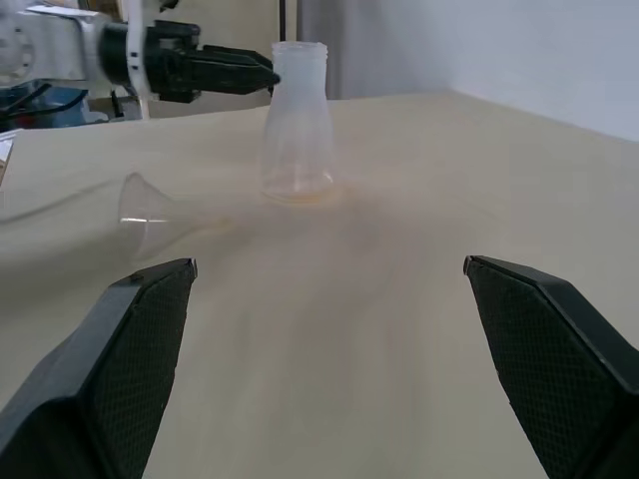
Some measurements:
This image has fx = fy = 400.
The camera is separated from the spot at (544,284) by 7.3 centimeters.
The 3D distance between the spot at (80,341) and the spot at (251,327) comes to 17.7 centimeters.
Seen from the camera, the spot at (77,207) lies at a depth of 37.5 centimeters.
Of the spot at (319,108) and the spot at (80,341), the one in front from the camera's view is the spot at (80,341).
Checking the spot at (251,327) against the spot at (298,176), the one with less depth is the spot at (251,327).
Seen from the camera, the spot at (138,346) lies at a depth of 6.8 centimeters.
